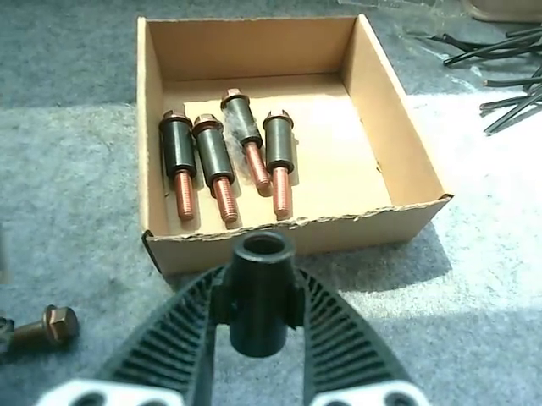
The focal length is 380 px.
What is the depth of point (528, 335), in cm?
21.4
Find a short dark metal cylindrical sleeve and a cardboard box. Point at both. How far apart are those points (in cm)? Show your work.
Short dark metal cylindrical sleeve: pixel (178, 147), depth: about 23.0 cm
Cardboard box: pixel (367, 188), depth: about 25.3 cm
Gap across the image: about 12.2 cm
Depth gap = 25.3 - 23.0 = 2.3 cm
Distance = sqrt(gap across the image^2 + depth gap^2) = sqrt(12.2^2 + 2.3^2) = 12.4 cm
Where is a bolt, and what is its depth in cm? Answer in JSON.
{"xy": [57, 327], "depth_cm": 17.6}
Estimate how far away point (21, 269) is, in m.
0.200
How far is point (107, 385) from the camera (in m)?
0.073
